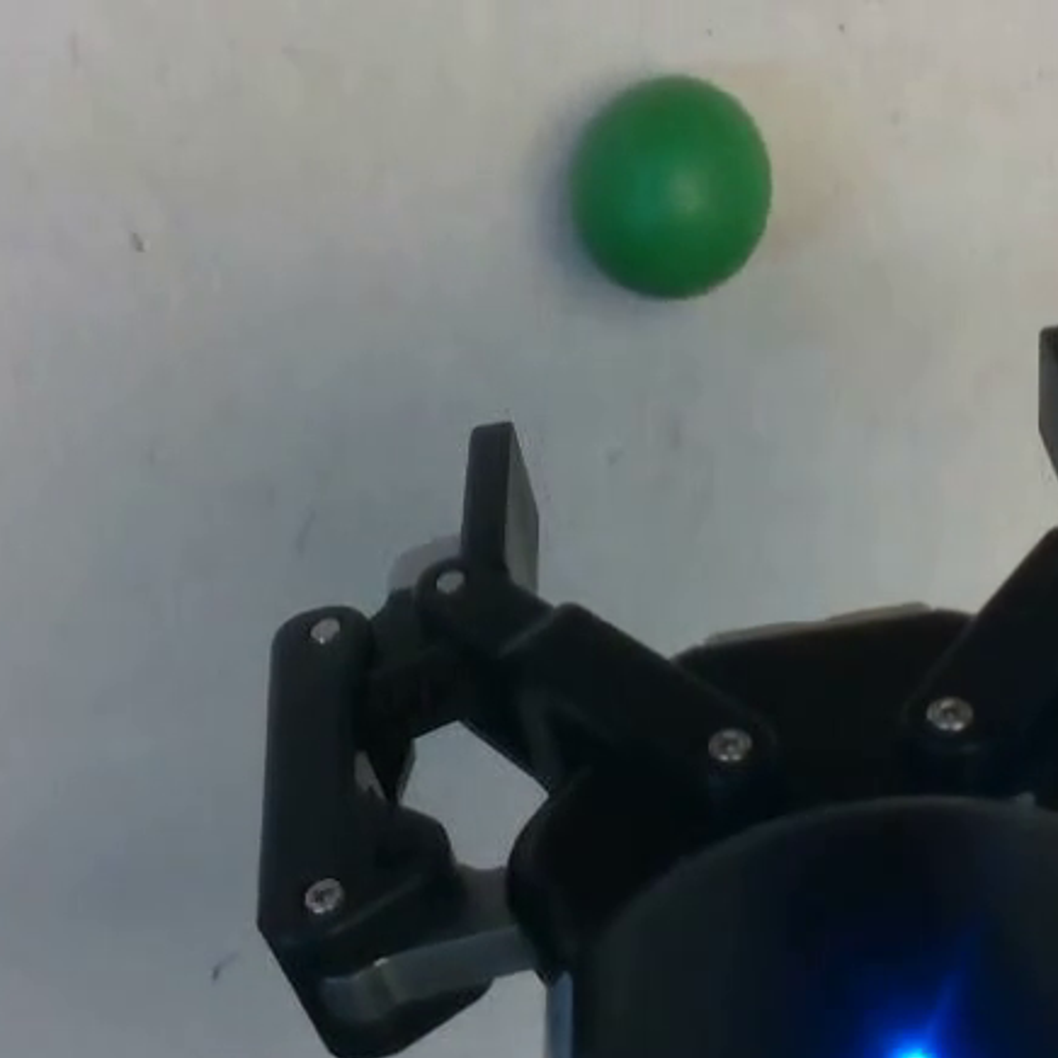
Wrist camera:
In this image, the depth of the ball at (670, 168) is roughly 0.294 metres.
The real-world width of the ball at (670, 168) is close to 0.041 metres.
